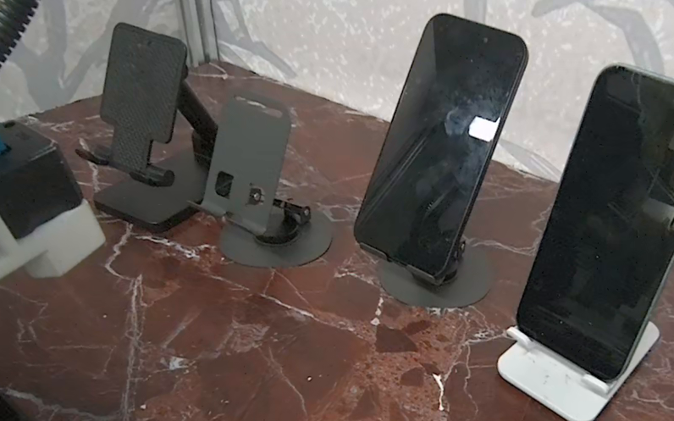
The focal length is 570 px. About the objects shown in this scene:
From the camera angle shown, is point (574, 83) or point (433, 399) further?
point (574, 83)

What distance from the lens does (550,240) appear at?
0.305m

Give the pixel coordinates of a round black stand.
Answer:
(438, 281)

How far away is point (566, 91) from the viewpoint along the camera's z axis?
1.779 ft

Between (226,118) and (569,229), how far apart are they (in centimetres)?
24.4

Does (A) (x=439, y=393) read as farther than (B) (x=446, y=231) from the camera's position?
No

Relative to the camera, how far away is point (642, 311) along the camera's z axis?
269 millimetres

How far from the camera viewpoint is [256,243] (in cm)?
45.1

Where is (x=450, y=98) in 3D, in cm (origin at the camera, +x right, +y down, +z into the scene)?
(7.4, -6.4, 36.7)

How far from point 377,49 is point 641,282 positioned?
0.467 m

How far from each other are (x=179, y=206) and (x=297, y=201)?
0.297 ft

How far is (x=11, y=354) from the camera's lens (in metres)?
0.366

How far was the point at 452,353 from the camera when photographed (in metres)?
0.347

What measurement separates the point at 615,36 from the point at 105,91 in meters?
0.417

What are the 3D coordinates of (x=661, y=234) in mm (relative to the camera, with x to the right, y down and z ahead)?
(162, 9, 261)

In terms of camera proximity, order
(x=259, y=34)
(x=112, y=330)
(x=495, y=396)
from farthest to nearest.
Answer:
1. (x=259, y=34)
2. (x=112, y=330)
3. (x=495, y=396)

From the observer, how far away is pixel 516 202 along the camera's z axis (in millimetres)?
504

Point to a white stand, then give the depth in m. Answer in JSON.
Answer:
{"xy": [574, 389], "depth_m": 0.302}

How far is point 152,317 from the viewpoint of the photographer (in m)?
0.388
